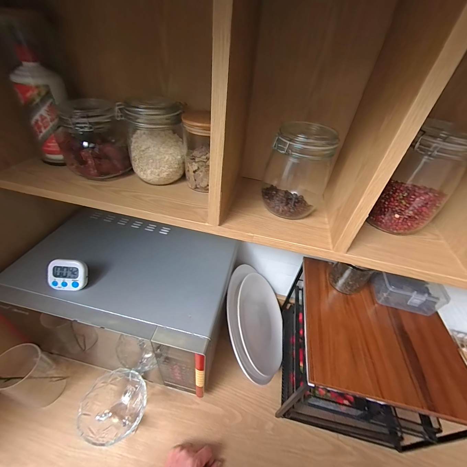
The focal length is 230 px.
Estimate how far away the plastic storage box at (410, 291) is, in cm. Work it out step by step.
Edges: (370, 283), (449, 301)
True size ≈ 18.1 cm
Size in the image = √((449 − 370)² + (301 − 283)²) = 81 px
Distance from the camera = focal length × true size / size in the image = 230 × 18.1 / 81 = 51.4 cm
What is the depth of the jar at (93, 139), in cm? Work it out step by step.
Edges: (93, 98), (93, 180)
True size ≈ 15.2 cm
Size in the image = 180 − 98 = 82 px
Distance from the camera = focal length × true size / size in the image = 230 × 15.2 / 82 = 42.6 cm
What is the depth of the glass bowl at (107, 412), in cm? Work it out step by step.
Edges: (112, 370), (112, 444)
True size ≈ 16.4 cm
Size in the image = 444 − 370 = 74 px
Distance from the camera = focal length × true size / size in the image = 230 × 16.4 / 74 = 51.0 cm
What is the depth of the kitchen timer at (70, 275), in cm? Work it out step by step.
Edges: (47, 275), (88, 275)
True size ≈ 7.9 cm
Size in the image = 88 − 47 = 41 px
Distance from the camera = focal length × true size / size in the image = 230 × 7.9 / 41 = 44.3 cm
